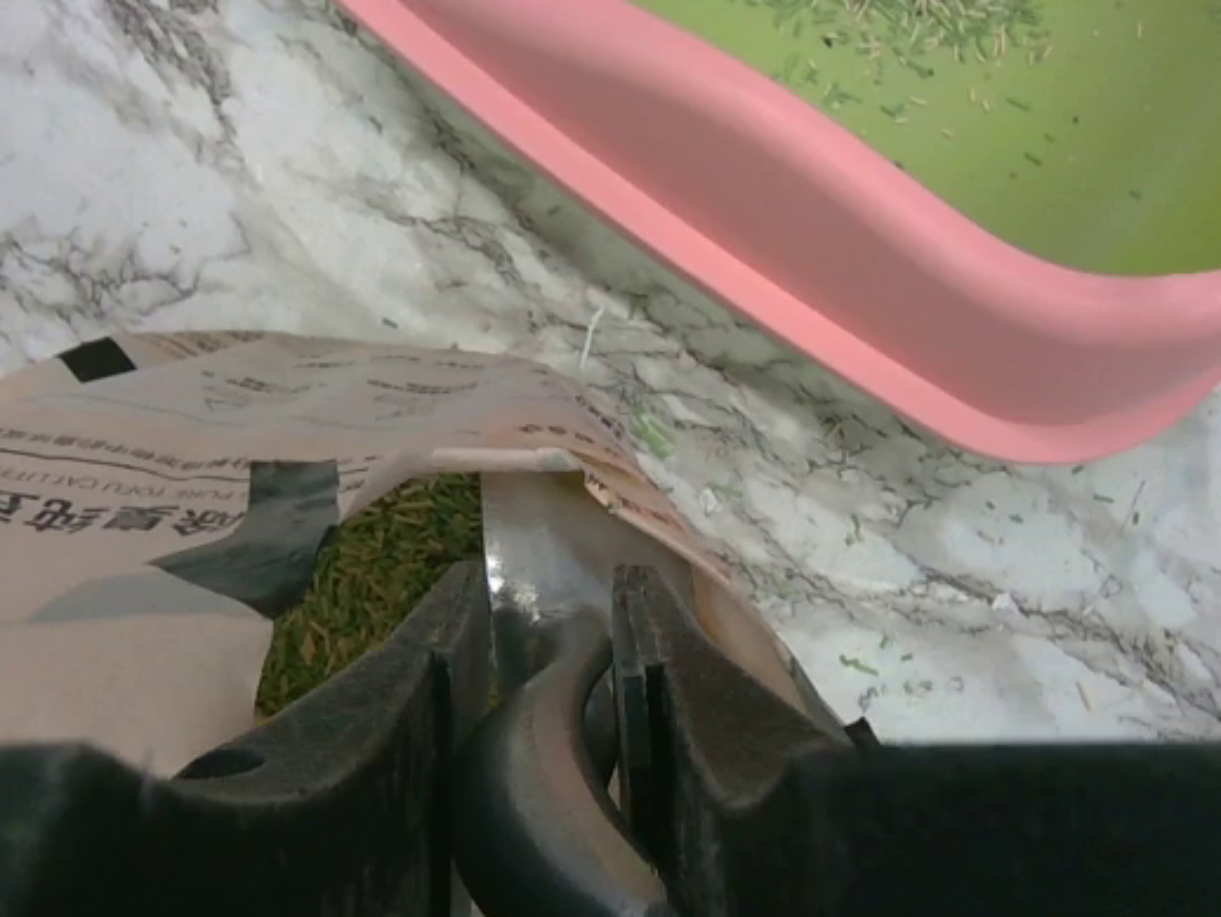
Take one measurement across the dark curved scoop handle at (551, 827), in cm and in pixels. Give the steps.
Physical span: about 1.6 cm
Edge pixels: (457, 855), (615, 810)
Span in pixels = sqrt((615 - 457)^2 + (855 - 810)^2) = 164 px
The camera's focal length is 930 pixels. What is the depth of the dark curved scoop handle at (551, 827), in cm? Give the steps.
Depth = focal length * physical span / span in pixels = 930 * 1.6 / 164 = 9.1 cm
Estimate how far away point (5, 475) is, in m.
0.176
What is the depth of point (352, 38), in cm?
36.7
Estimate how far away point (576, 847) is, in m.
0.087
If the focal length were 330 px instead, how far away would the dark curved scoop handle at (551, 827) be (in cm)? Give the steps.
Depth = focal length * physical span / span in pixels = 330 * 1.6 / 164 = 3.2 cm
